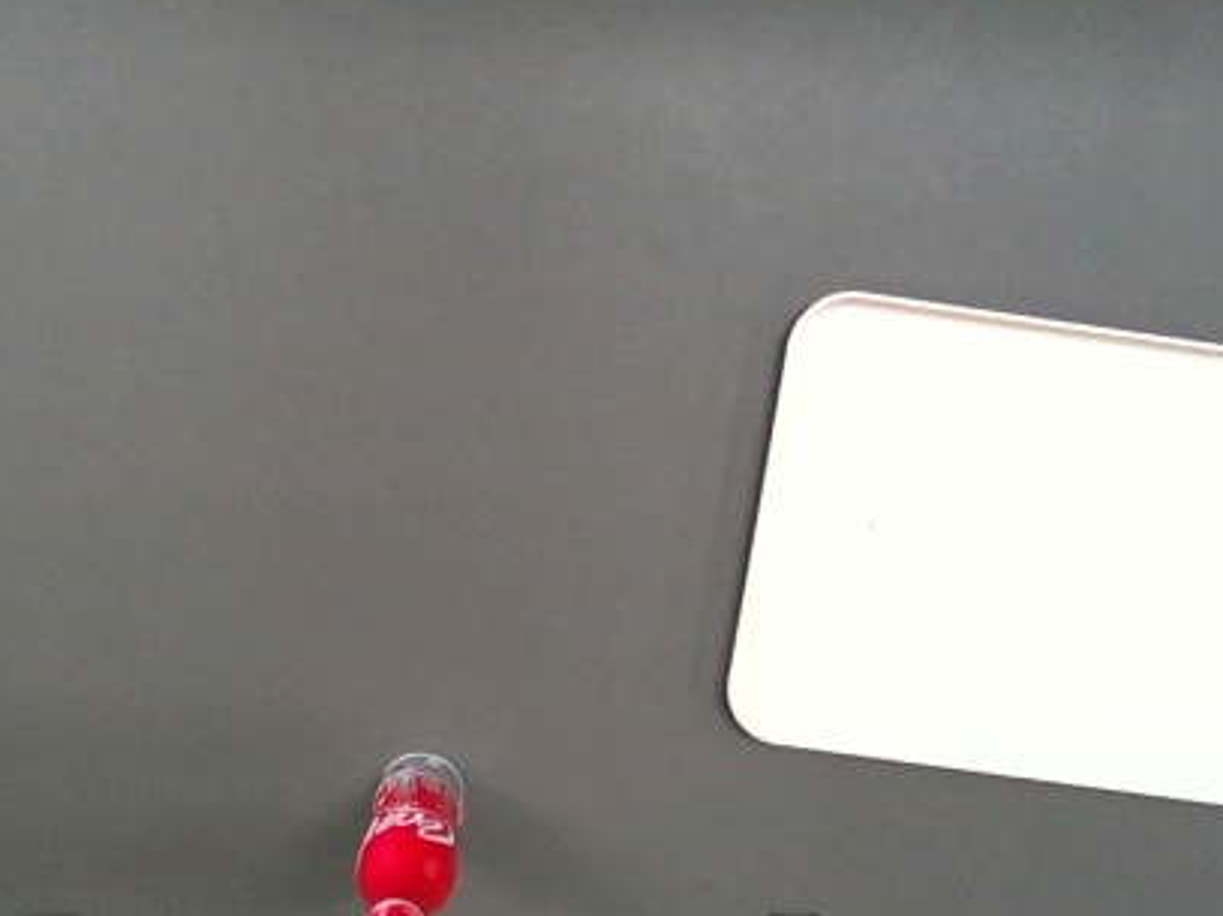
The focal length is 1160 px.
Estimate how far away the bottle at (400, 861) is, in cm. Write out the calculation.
Real span: about 5.0 cm
Endpoints: (357, 858), (456, 867)
Span in the image = sqrt((456 - 357)^2 + (867 - 858)^2) = 99 px
Distance from the camera = focal length * real span / span in the image = 1160 * 5.0 / 99 = 58.6 cm
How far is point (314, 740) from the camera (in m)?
0.70
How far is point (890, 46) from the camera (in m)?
0.62
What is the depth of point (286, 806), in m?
0.70
